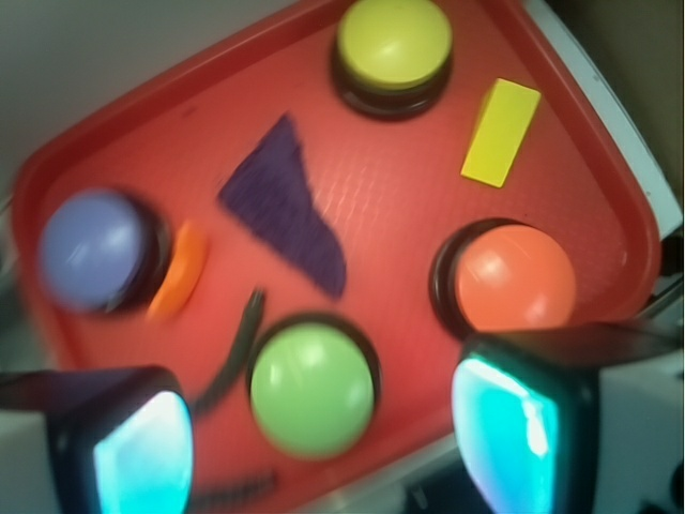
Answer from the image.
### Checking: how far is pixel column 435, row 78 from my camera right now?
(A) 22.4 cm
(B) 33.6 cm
(A) 22.4 cm

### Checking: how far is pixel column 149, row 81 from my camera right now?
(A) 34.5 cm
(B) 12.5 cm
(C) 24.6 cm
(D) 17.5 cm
(C) 24.6 cm

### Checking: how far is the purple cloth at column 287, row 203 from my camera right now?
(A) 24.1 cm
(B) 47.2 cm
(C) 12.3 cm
(A) 24.1 cm

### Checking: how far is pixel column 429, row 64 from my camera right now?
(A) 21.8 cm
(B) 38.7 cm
(A) 21.8 cm

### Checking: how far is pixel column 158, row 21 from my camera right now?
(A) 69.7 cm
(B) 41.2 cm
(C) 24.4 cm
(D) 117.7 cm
(C) 24.4 cm

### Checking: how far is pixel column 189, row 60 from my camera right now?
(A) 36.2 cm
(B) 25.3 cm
(B) 25.3 cm

